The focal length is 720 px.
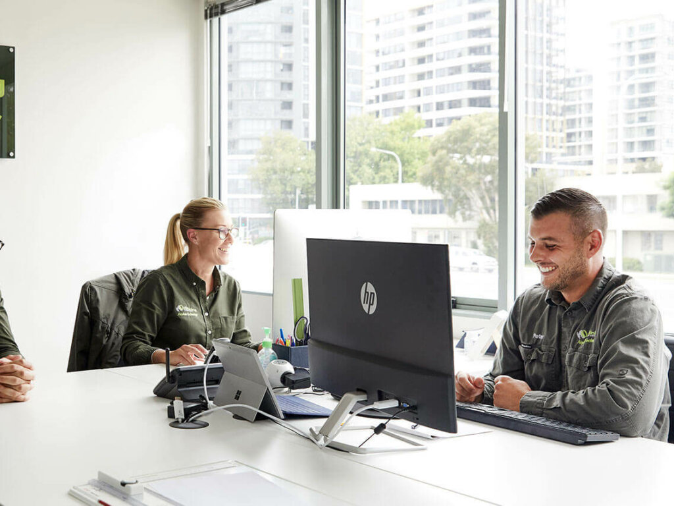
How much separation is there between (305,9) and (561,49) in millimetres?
1726

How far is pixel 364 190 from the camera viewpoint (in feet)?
12.6

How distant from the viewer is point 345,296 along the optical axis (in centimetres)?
161

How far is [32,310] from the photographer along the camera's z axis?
4039 mm

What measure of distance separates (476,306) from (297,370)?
1.34 meters

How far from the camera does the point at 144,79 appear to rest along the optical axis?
452 cm

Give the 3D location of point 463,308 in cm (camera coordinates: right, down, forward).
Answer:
(58, 25, 330)

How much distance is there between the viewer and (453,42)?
3.32m

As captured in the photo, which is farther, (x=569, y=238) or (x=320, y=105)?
(x=320, y=105)

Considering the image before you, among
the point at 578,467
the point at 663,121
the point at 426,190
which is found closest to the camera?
the point at 578,467

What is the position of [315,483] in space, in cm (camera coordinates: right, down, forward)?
(-4, 42, 132)

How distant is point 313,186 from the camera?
4.13 metres

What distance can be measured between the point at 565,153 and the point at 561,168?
63mm

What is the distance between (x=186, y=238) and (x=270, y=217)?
1.62 metres

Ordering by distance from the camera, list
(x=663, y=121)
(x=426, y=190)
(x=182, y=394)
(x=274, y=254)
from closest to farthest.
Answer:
(x=182, y=394) → (x=274, y=254) → (x=663, y=121) → (x=426, y=190)

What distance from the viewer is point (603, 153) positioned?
9.20 feet

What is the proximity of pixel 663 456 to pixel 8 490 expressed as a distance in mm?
1264

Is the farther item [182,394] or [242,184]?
[242,184]

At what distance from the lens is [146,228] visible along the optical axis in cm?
453

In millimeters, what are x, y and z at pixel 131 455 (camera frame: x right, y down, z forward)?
(-418, 412, 1467)

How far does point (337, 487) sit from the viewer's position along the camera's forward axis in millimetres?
1295

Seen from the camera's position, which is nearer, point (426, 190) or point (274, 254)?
point (274, 254)

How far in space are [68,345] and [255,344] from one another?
206cm
